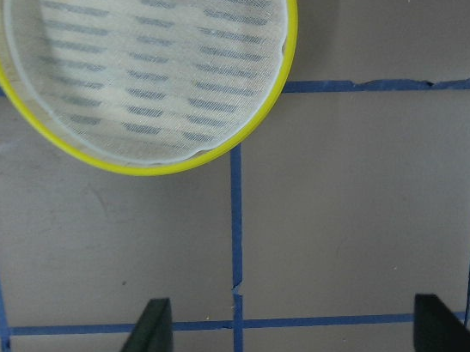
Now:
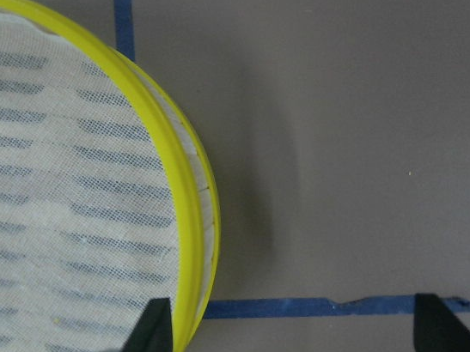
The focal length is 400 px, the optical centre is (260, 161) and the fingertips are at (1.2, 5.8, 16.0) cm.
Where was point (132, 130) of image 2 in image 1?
out of view
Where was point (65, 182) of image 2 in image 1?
out of view
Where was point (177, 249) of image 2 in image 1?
[270, 39]
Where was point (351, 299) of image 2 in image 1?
[365, 81]
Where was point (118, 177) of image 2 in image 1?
out of view
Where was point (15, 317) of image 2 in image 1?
[168, 81]
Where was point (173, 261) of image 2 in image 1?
[268, 46]
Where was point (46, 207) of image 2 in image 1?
[189, 10]
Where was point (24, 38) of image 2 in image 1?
out of view
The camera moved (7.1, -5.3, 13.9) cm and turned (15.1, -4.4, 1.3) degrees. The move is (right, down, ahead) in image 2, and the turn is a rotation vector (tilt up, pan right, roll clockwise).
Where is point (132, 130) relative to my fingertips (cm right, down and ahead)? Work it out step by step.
In image 1: out of view, so can't triangulate
Depth by eye ~ 19.0 cm
Right of the camera = (x - centre x) * depth / focal length = (132 - 260) * 19.0 / 400 = -6.1 cm
Down from the camera = (y - centre y) * depth / focal length = (130 - 161) * 19.0 / 400 = -1.5 cm
From the fingertips = (right, down, depth) - fingertips = (-6.1, -1.5, 19.0) - (1.2, 5.8, 16.0) = (-7.3, -7.3, 3.0) cm
Between the fingers? no
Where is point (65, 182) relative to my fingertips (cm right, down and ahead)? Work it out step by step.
In image 1: out of view, so can't triangulate
Depth by eye ~ 19.3 cm
Right of the camera = (x - centre x) * depth / focal length = (65 - 260) * 19.3 / 400 = -9.4 cm
Down from the camera = (y - centre y) * depth / focal length = (182 - 161) * 19.3 / 400 = 1.0 cm
From the fingertips = (right, down, depth) - fingertips = (-9.4, 1.0, 19.3) - (1.2, 5.8, 16.0) = (-10.6, -4.8, 3.3) cm
Between the fingers? no
